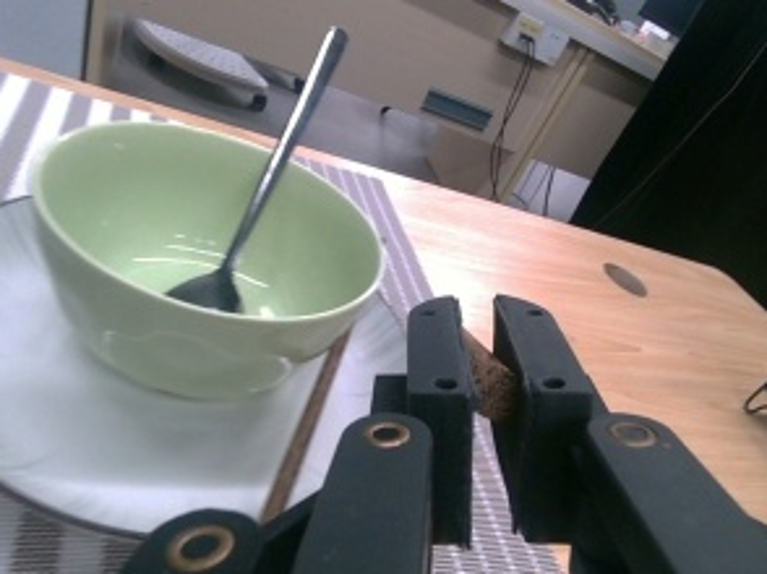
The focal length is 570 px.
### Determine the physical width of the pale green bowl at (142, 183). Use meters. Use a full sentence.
The pale green bowl at (142, 183) is approximately 0.097 m in width.

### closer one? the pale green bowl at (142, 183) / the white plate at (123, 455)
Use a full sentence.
Comparing the pale green bowl at (142, 183) with the white plate at (123, 455), the nearer to the camera is the white plate.

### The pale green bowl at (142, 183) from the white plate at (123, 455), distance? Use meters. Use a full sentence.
Between the pale green bowl at (142, 183) and the white plate at (123, 455), the distance is 0.109 m.

